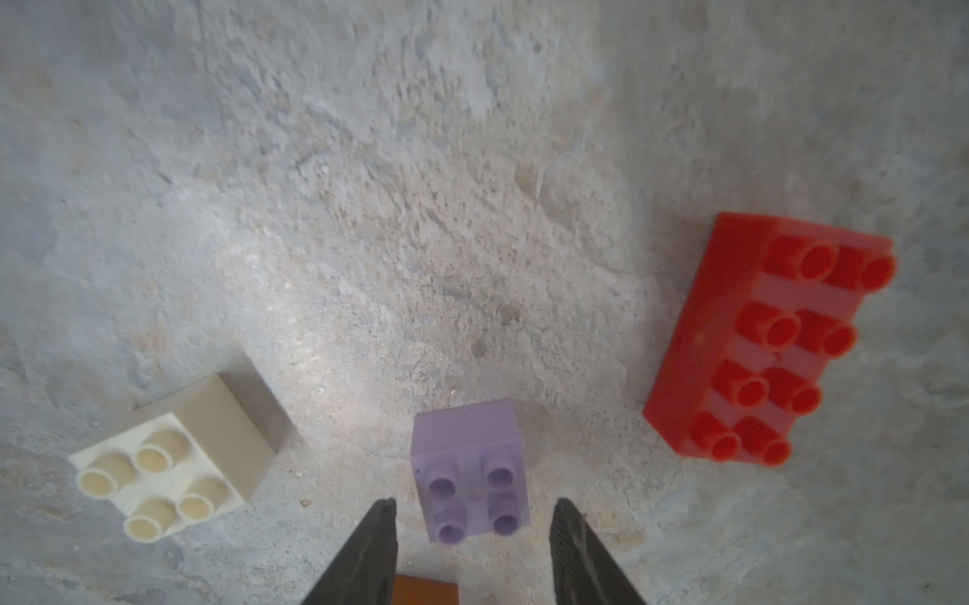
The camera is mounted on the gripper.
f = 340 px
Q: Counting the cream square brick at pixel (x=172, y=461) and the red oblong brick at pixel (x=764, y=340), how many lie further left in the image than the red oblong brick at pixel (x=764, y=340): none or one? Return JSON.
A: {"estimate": "one"}
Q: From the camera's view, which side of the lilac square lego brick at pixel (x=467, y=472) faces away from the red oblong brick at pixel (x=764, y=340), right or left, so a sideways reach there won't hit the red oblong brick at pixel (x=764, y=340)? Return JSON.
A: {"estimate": "left"}
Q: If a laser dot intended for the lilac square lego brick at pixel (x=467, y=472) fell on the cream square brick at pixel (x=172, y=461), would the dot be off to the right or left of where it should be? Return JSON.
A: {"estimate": "left"}
